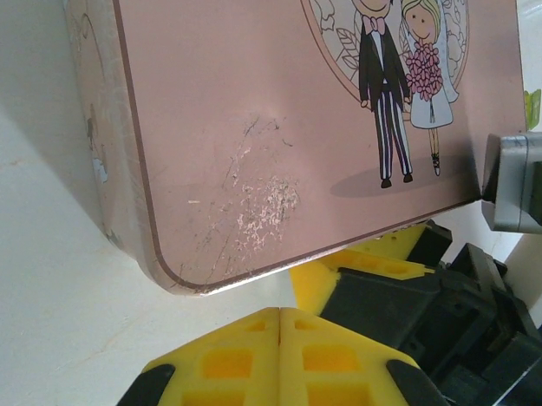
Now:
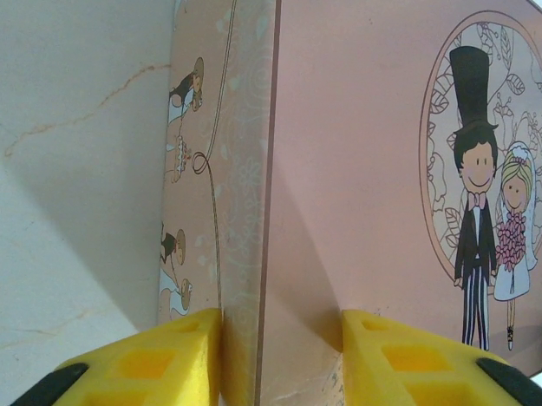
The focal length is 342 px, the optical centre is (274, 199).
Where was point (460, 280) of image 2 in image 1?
[367, 102]
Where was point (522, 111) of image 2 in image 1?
out of view
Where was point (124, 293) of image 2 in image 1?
[57, 137]
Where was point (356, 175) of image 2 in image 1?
out of view
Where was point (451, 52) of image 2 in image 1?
out of view
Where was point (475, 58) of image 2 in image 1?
out of view
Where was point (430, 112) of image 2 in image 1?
out of view
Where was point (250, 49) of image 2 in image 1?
out of view
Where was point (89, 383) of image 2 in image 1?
on the gripper
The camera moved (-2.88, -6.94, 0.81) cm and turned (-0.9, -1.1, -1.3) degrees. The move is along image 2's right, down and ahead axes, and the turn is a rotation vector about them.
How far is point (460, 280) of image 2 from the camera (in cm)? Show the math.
Same point in image 1: (367, 102)
Lens distortion: small
Corrected for the turn = (367, 102) rotated by (0.9, 1.1, 1.3) degrees = (377, 98)
Disparity in y = 98 − 280 = -182 px
Pixels from centre = 98 − 199 = -101 px
Depth = (focal length × move down − pixels from centre × move ahead) ÷ disparity = (342 × (-6.94) − (-101) × 0.81) ÷ (-182) = (-2373.48 − (-81.81)) ÷ (-182) = -2291.67 ÷ (-182) = 12.6 cm
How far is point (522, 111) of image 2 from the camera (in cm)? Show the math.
Same point in image 1: out of view, so can't triangulate
Depth by eye ≈ 15.4 cm
